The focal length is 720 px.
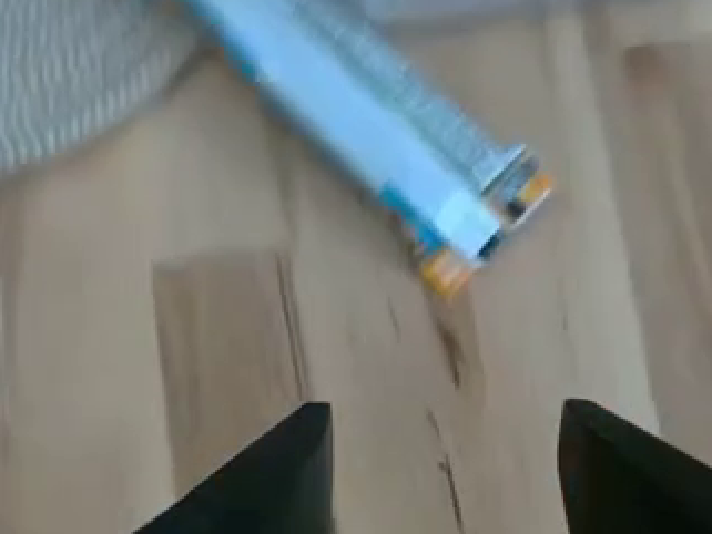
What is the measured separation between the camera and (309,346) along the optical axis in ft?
0.654

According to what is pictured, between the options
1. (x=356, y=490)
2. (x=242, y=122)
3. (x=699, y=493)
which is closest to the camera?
(x=699, y=493)

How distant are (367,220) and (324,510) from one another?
121 mm

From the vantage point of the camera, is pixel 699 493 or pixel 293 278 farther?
pixel 293 278

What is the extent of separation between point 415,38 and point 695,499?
0.562ft

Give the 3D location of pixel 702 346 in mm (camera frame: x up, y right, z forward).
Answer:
(-22, 95, 193)

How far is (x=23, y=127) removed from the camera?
0.212 metres

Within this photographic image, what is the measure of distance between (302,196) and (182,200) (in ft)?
0.114

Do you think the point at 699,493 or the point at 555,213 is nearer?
the point at 699,493

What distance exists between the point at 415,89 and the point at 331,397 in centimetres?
8.6

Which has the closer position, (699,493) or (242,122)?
(699,493)

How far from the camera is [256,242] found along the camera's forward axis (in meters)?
0.206

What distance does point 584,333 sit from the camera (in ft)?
0.642

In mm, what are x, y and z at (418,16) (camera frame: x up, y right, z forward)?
(74, 18, 216)

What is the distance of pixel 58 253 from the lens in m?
0.208

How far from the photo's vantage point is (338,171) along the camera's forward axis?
0.208 metres

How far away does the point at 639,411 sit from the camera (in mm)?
191

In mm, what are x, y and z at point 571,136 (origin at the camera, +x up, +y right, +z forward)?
(37, 61, 207)

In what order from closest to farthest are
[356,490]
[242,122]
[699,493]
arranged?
1. [699,493]
2. [356,490]
3. [242,122]

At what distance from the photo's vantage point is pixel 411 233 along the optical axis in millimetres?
198

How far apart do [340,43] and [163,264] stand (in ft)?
0.258

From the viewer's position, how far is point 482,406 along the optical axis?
19.3cm

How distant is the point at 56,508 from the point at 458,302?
0.406ft
